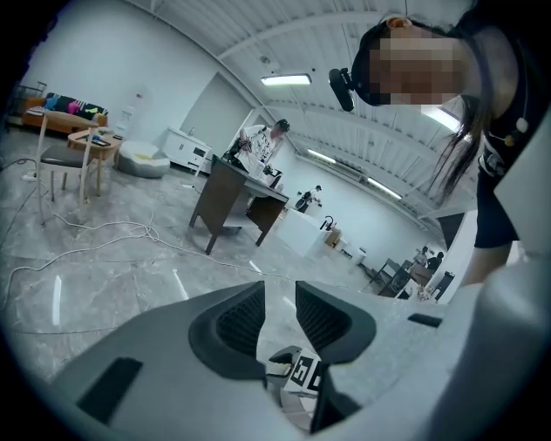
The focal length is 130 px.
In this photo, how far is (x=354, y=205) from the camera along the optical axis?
4263mm

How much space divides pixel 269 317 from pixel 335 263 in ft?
8.246

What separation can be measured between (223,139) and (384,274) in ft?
21.965

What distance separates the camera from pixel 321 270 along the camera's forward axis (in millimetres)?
2061

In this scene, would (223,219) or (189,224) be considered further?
(189,224)

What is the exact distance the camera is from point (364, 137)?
2.334 metres

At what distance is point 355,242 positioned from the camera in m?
4.268

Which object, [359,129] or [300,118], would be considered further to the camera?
[300,118]

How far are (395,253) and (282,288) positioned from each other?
15.366ft

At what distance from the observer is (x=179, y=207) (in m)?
1.365

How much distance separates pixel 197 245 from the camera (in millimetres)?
1071

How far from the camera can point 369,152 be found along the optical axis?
274.8cm

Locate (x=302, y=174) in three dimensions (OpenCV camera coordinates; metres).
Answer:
(1.098, -1.896, 5.185)

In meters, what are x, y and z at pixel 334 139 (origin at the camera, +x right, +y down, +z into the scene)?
(1.686, -2.341, 3.202)

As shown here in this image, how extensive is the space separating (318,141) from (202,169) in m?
3.703

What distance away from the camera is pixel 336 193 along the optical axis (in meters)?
4.552

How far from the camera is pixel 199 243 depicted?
1103 mm

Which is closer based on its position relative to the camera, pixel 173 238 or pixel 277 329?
pixel 277 329

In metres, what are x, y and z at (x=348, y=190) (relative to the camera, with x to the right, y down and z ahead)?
(2.662, -1.095, 4.362)

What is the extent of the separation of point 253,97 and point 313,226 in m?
3.842

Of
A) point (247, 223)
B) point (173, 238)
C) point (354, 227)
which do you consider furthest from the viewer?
point (354, 227)

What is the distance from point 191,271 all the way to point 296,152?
18.313ft

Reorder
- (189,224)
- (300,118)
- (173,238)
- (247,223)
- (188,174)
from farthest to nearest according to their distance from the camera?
1. (300,118)
2. (188,174)
3. (247,223)
4. (189,224)
5. (173,238)
